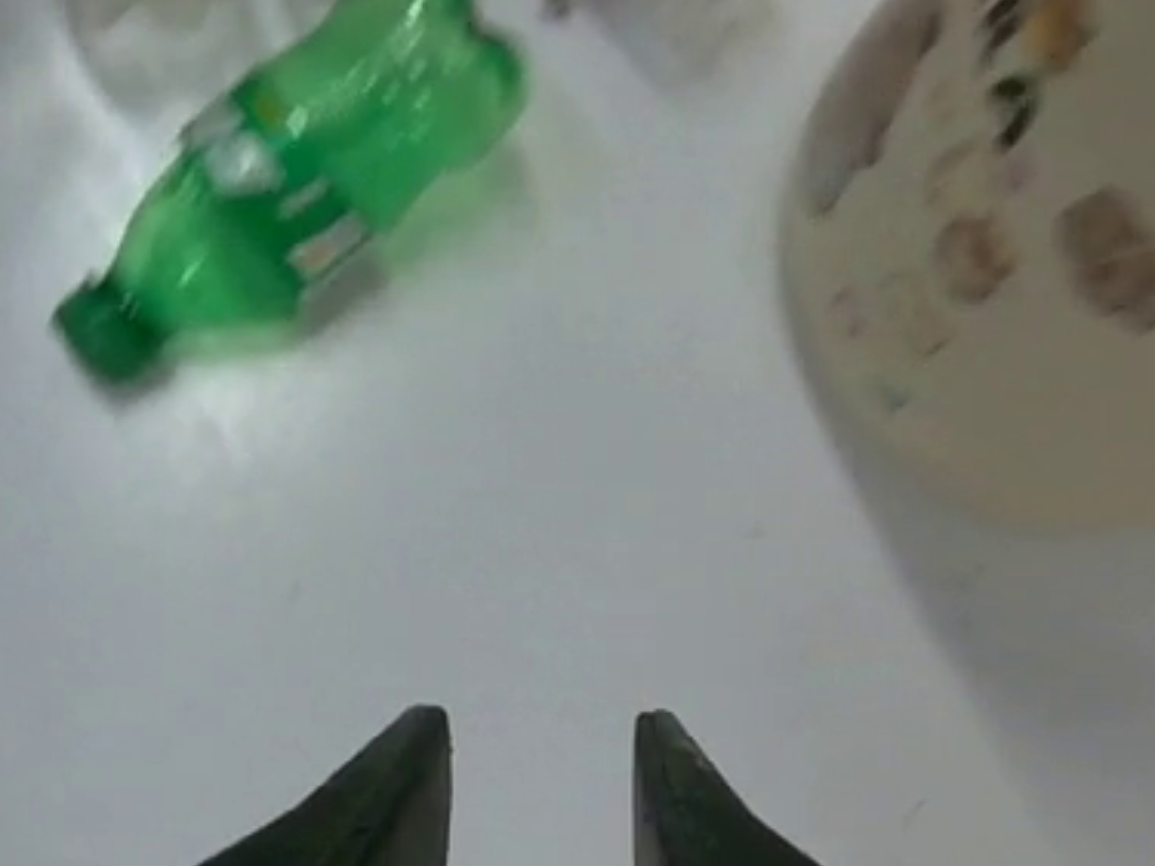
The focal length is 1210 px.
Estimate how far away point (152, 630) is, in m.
0.381
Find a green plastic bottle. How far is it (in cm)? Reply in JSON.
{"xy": [395, 93], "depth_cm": 34.8}
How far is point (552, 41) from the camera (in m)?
0.418
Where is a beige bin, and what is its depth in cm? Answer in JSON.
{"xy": [1116, 266], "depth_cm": 28.4}
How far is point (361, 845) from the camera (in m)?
0.098
